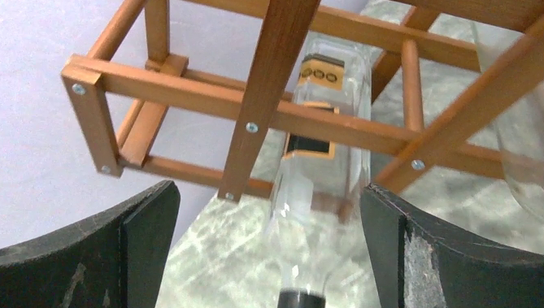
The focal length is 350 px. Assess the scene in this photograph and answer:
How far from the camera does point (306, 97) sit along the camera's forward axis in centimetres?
27.1

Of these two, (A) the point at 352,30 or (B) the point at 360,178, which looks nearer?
(B) the point at 360,178

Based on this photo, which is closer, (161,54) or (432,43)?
(432,43)

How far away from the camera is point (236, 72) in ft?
1.387

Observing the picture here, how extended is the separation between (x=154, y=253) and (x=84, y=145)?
0.966 ft

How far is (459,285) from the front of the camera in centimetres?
6.6

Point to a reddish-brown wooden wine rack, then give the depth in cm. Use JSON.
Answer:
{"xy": [265, 76], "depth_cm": 17.7}

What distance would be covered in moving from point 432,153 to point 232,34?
0.281 metres

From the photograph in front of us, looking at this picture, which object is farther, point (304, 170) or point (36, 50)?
point (36, 50)

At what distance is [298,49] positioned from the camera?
0.160m

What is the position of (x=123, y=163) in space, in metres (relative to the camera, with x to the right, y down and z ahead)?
(-0.120, 0.008, 0.289)

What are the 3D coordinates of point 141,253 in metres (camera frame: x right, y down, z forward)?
(-0.042, 0.032, 0.114)

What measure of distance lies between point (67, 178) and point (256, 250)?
0.210 m

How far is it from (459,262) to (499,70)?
12.4 centimetres

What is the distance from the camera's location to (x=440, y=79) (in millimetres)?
342

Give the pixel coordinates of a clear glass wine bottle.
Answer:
[324, 158]

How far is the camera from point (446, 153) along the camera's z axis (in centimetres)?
20.4

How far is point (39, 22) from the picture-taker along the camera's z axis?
0.317 metres

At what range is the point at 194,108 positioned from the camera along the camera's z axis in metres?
0.225
